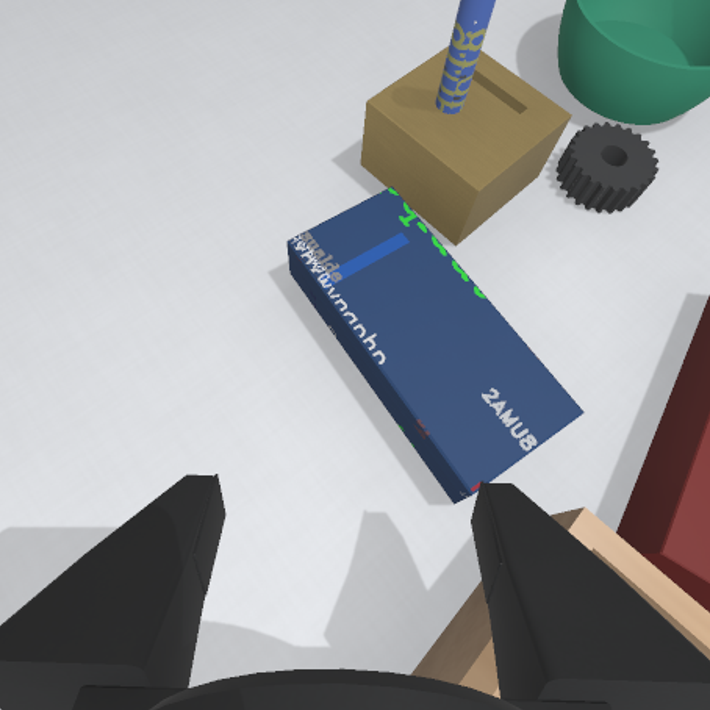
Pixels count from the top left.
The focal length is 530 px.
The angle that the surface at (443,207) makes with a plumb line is 0 degrees.
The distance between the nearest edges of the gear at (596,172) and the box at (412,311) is 0.080 m.
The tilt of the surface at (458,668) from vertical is 0 degrees.
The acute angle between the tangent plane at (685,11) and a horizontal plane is 75 degrees.
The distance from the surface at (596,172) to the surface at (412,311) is 0.114 m.
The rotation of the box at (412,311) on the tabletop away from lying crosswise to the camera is 56 degrees.
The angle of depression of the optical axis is 68 degrees.
